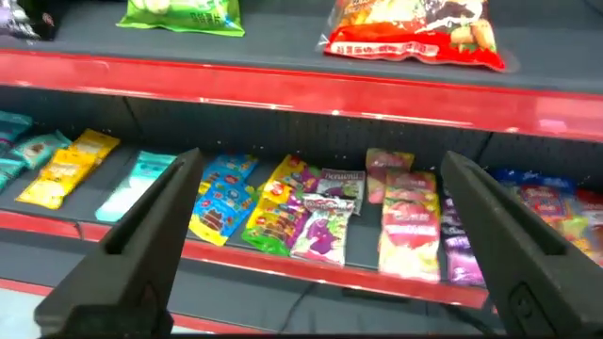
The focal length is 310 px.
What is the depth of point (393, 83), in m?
0.30
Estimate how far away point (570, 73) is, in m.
0.29
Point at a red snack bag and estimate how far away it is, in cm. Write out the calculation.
Position in the image: (414, 32)
Endpoints: (331, 21), (494, 36)
Size in the image = √((494 - 331)² + (36 - 21)²) = 164 px
Real size ≈ 16.0 cm
Distance = focal length × real size / size in the image = 310 × 16.0 / 164 = 30.2 cm
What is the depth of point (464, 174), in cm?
10.7
